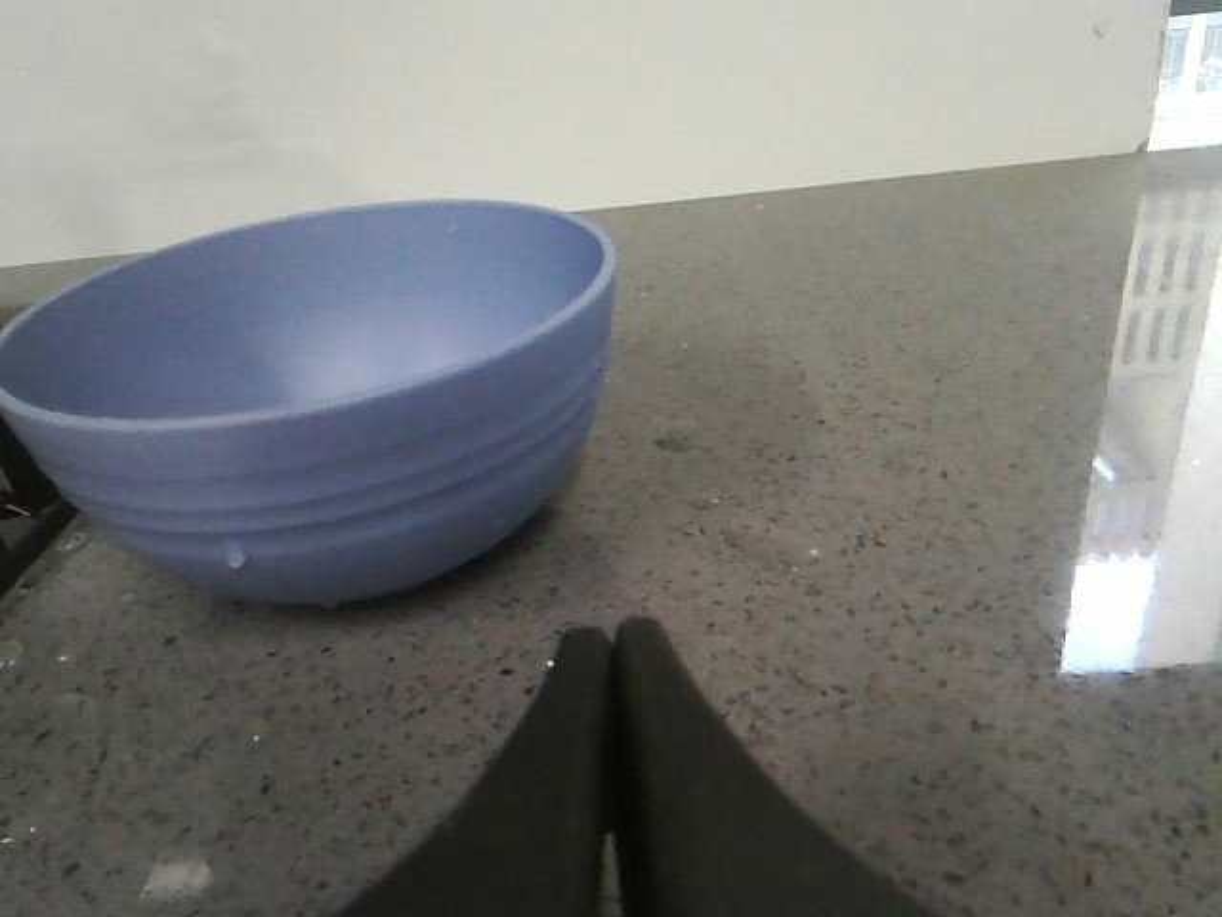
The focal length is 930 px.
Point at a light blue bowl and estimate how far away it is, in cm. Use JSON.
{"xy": [316, 405], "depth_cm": 17.1}
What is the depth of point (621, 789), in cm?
9.3
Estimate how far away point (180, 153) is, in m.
0.55
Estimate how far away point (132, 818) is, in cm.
18.5
